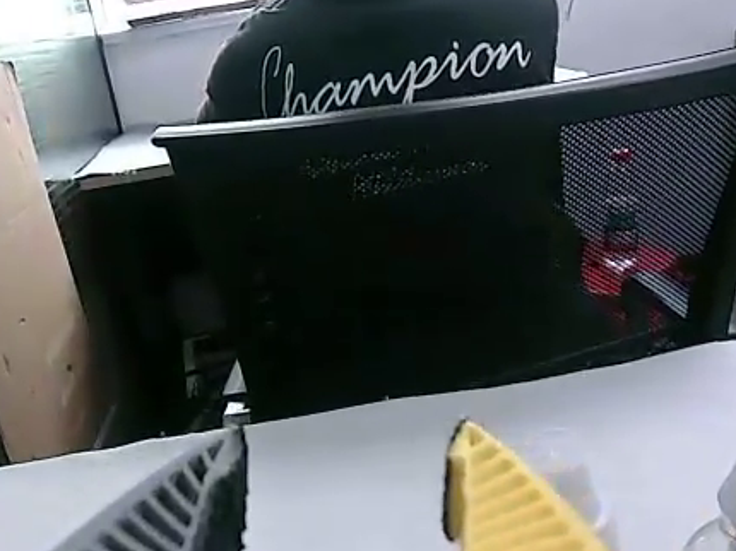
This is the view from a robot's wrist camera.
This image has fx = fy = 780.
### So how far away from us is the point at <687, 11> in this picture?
The distance from the camera to the point at <687, 11> is 2.05 metres.

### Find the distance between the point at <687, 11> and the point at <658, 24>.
The point at <687, 11> and the point at <658, 24> sit about 0.08 metres from each other.

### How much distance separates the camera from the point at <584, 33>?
The scene depth at the point at <584, 33> is 2.03 metres.

